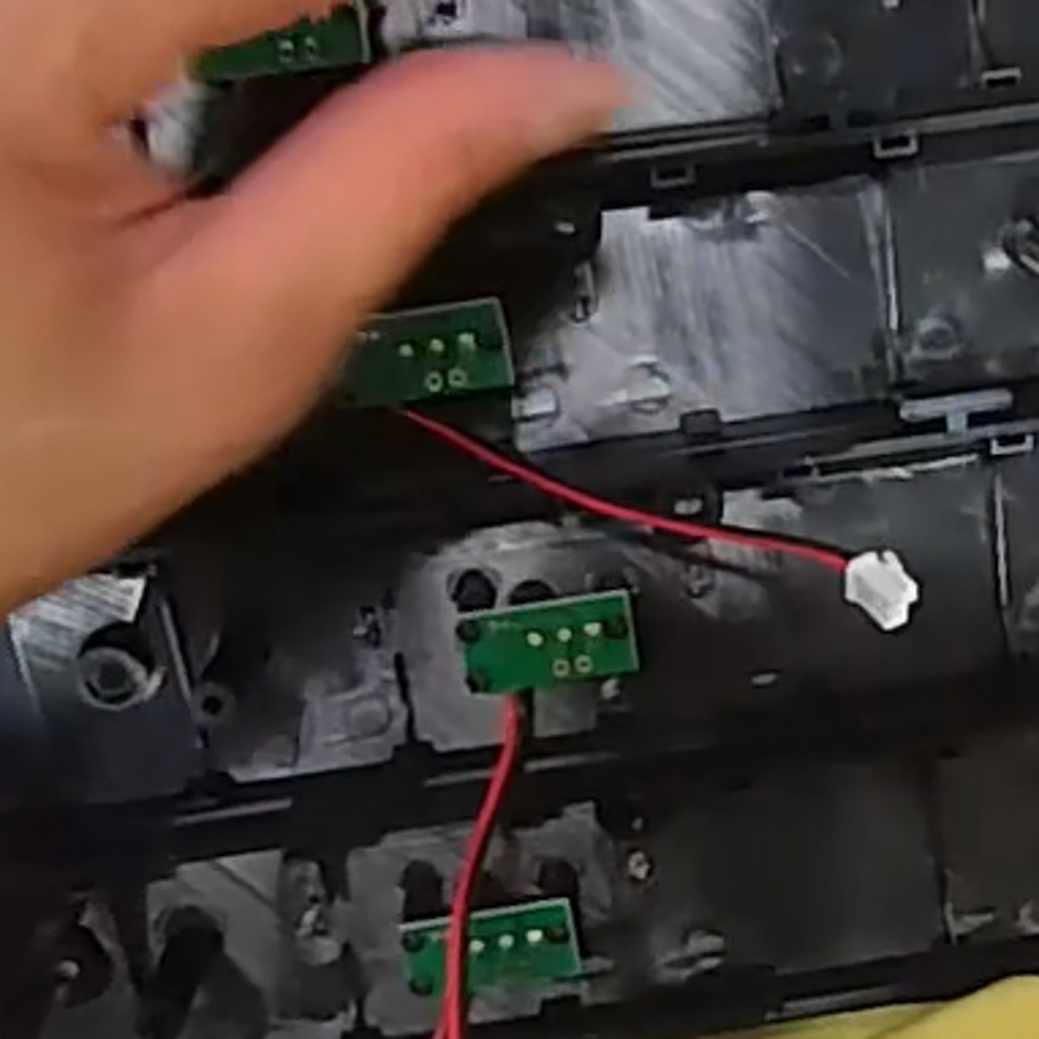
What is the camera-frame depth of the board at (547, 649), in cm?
26.2
